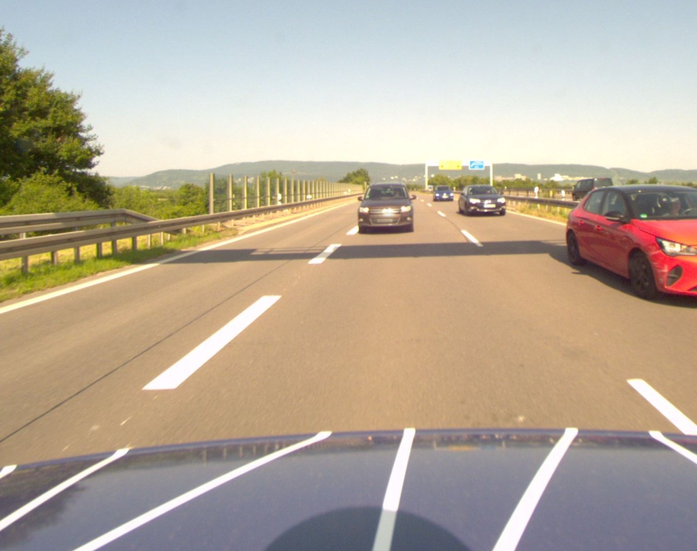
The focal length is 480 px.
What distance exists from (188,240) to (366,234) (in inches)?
213

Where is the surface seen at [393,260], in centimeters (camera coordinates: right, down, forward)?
(107, -37, 1071)

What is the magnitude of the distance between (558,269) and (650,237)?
6.20 ft

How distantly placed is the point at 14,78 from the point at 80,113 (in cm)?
287

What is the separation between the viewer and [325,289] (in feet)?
26.4

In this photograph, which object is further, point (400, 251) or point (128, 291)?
point (400, 251)

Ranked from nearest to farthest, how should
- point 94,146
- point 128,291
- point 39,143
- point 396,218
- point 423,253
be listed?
1. point 128,291
2. point 423,253
3. point 396,218
4. point 39,143
5. point 94,146

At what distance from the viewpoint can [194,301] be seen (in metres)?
7.84

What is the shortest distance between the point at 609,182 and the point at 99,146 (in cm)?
3290

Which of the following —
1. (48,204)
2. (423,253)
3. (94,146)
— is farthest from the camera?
(94,146)

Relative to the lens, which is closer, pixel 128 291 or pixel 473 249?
pixel 128 291

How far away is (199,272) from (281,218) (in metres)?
15.0

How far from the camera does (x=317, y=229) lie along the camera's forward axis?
19502 mm

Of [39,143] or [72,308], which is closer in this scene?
[72,308]

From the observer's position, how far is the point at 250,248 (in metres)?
14.3

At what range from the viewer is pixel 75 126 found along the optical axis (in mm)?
21830

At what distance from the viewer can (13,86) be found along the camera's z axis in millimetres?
20206

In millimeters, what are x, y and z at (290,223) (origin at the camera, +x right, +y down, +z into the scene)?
(-2552, -2468, 22749)

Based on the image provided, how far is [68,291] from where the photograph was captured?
364 inches

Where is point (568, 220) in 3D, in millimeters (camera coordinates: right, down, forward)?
(3994, -960, 8144)

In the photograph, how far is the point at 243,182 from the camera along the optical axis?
77.3 feet

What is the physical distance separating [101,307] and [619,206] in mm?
9099

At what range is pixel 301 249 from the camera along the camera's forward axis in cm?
1328
